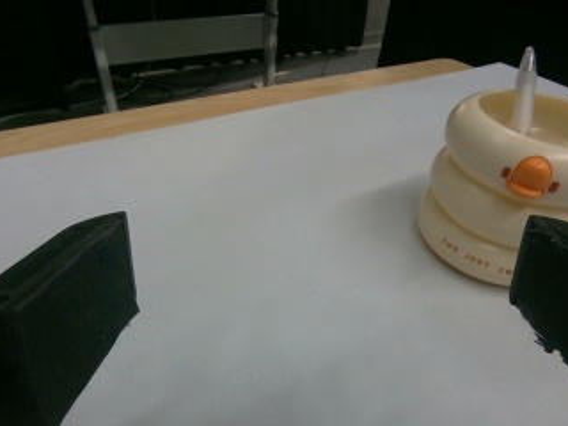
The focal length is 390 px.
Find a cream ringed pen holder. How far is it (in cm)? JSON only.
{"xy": [508, 174], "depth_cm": 19.9}
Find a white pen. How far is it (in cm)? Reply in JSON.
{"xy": [528, 68], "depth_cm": 24.0}
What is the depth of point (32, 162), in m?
0.325
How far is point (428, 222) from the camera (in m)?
0.262
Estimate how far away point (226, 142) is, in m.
0.368
